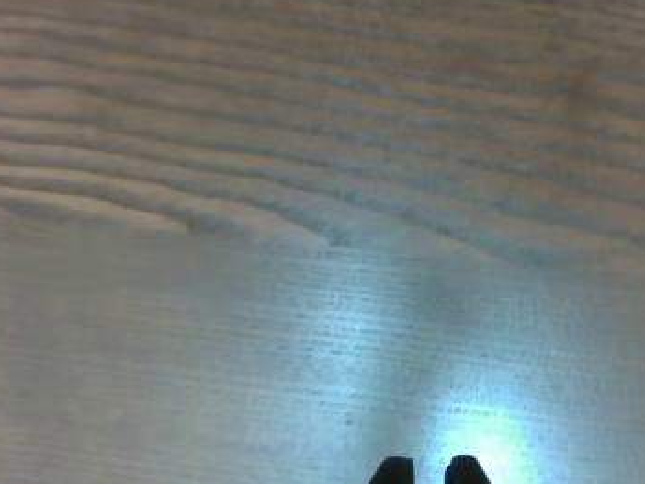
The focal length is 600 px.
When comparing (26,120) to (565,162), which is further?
(26,120)

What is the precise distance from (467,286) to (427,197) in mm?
43

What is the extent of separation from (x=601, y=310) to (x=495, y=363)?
53 mm

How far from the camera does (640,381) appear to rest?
0.824ft

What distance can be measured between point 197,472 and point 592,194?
23.1 cm

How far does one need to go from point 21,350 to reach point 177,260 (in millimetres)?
92

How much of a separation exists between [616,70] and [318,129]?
0.120 m

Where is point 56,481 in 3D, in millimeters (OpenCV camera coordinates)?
(-134, 122, 322)

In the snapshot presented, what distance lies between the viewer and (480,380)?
0.265 metres

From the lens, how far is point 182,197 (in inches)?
10.52

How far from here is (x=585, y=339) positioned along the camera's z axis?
251 millimetres

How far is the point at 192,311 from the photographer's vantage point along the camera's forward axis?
282 mm

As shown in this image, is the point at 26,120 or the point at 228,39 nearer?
the point at 228,39

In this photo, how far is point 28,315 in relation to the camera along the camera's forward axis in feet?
0.974

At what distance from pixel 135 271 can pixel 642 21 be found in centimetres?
23.4

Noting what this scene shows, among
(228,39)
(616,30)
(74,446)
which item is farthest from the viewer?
(74,446)

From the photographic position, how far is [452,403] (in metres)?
0.271

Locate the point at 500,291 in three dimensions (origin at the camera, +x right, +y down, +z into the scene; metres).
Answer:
(0.078, 0.022, 0.252)

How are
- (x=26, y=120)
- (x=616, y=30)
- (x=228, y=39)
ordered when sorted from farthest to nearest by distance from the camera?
1. (x=26, y=120)
2. (x=228, y=39)
3. (x=616, y=30)

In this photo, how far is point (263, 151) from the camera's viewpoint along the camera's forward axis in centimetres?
25.5

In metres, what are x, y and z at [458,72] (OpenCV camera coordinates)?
(0.054, -0.066, 0.232)

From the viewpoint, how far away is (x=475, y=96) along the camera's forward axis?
0.765 feet

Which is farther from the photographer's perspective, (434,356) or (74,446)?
(74,446)
